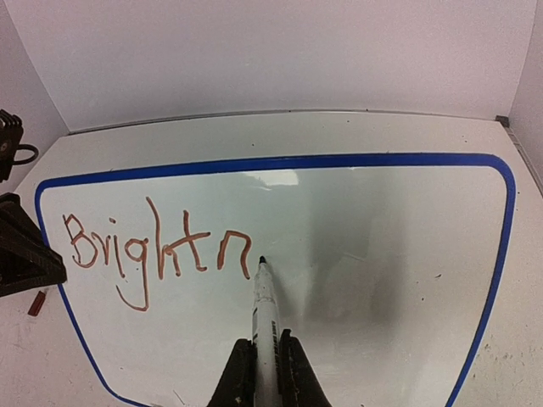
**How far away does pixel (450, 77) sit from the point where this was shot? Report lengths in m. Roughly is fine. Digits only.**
0.43

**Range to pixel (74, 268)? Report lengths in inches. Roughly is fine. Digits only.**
7

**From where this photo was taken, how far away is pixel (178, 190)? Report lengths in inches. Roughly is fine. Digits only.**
6

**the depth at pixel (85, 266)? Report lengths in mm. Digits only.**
182

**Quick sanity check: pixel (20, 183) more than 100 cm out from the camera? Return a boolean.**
False

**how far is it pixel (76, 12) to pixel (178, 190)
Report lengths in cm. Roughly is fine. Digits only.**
66

